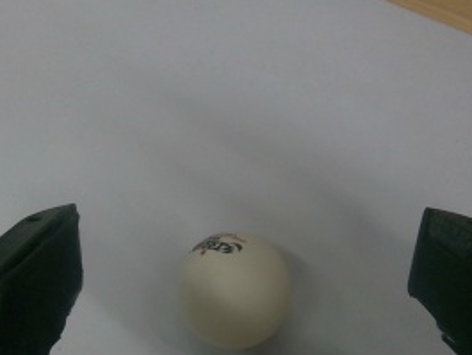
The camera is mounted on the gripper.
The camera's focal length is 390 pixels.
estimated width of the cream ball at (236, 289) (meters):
0.04
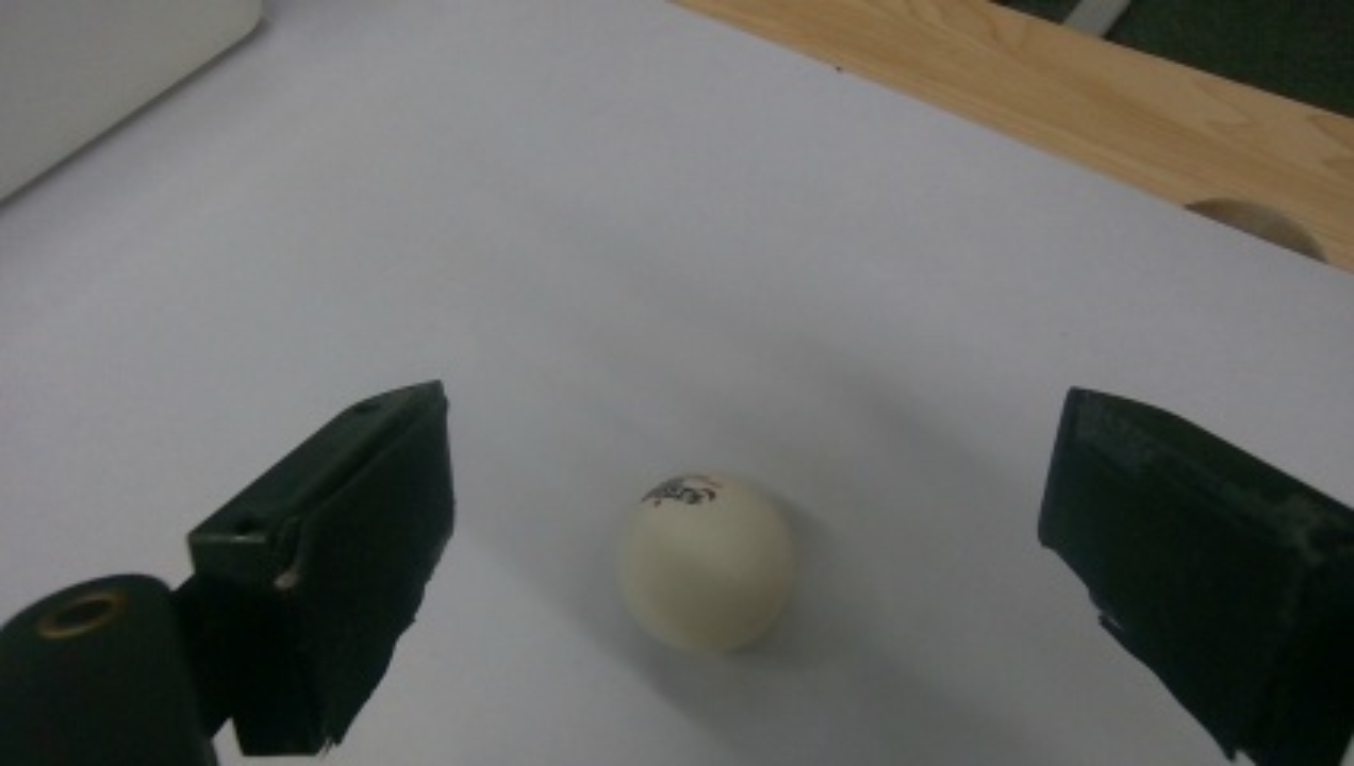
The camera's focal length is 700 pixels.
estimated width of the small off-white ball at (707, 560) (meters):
0.04
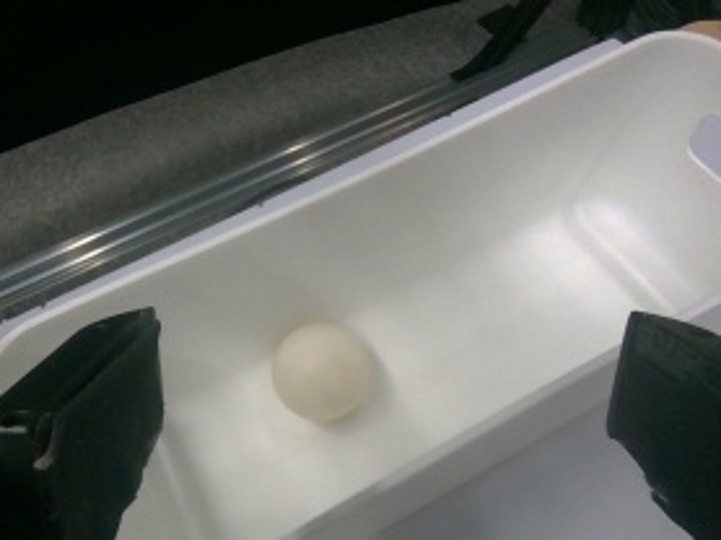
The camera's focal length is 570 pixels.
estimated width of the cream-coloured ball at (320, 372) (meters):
0.05
